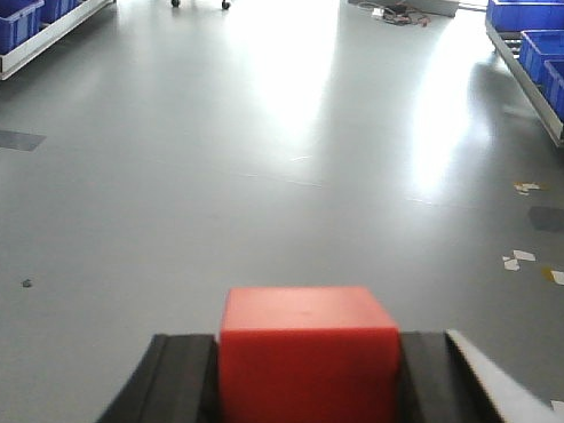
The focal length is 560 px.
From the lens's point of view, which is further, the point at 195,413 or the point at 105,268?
the point at 105,268

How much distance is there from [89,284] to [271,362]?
159.9cm

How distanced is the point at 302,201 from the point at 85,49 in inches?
70.58

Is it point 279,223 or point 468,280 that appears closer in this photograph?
point 468,280

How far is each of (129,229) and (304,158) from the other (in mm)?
819

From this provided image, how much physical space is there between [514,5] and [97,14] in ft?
8.561

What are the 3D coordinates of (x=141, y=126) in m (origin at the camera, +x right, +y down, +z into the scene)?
(-0.596, -0.363, 2.432)

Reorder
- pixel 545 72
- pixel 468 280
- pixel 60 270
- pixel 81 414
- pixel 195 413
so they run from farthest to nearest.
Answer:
1. pixel 545 72
2. pixel 468 280
3. pixel 60 270
4. pixel 81 414
5. pixel 195 413

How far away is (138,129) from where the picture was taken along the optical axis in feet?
7.911

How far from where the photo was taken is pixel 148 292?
1.589 meters

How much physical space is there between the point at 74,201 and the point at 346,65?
195.9 centimetres

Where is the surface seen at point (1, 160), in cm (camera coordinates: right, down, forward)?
(-101.2, -18.4, 209.8)

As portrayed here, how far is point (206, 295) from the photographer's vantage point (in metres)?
1.594

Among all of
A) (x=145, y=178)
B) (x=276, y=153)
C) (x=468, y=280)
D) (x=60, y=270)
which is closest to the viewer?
(x=60, y=270)

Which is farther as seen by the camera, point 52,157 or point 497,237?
point 52,157

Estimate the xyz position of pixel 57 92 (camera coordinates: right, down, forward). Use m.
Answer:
(-1.022, -0.547, 2.642)

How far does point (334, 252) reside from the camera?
181.2 centimetres

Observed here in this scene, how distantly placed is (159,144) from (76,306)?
950 millimetres

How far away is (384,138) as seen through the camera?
2.557 metres

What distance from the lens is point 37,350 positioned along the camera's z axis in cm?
139.0

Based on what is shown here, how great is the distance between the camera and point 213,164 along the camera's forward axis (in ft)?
7.279

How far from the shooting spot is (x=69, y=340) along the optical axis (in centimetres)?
142.4

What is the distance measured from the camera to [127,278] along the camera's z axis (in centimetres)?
163.0
